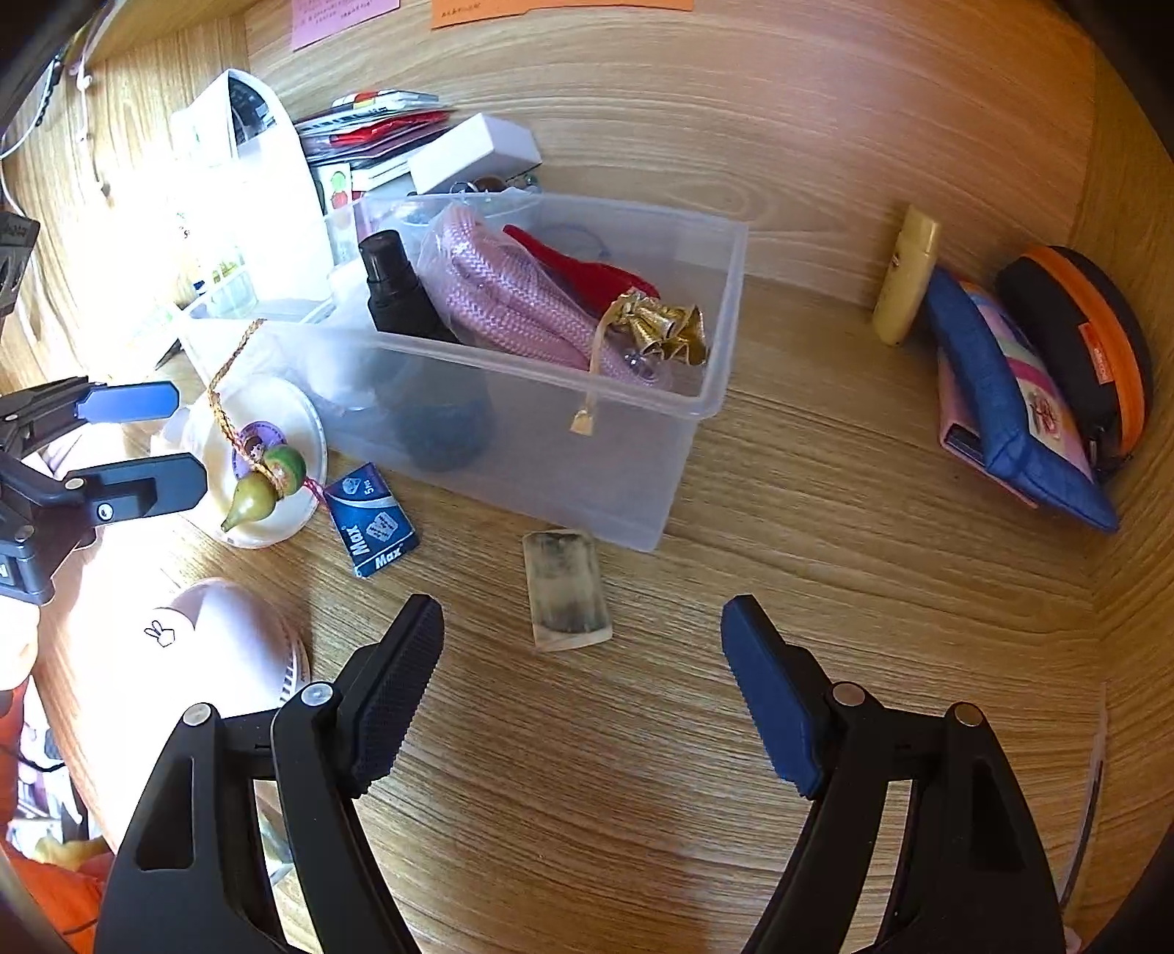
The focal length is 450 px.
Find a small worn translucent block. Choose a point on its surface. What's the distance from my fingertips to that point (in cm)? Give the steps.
Where the fingertips would meet: at (584, 613), depth ≈ 12.9 cm
Small worn translucent block: at (564, 591), depth ≈ 14.0 cm
Ahead = object depth - fingertip depth = 14.0 - 12.9 = 1.1 cm
Right of the fingertips ≈ -0.6 cm
Down from the fingertips ≈ -0.4 cm
Distance = √(ahead² + right² + down²) = √(1.1² + (-0.6)² + (-0.4)²) = 1.3 cm
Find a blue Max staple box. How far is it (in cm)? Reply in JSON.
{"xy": [370, 522], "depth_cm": 16.1}
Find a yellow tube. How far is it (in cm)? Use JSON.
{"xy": [907, 276], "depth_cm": 21.4}
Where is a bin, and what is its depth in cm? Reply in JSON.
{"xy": [660, 441], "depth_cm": 11.3}
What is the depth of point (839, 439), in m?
0.197
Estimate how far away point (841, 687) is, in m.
0.071
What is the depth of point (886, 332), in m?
0.252
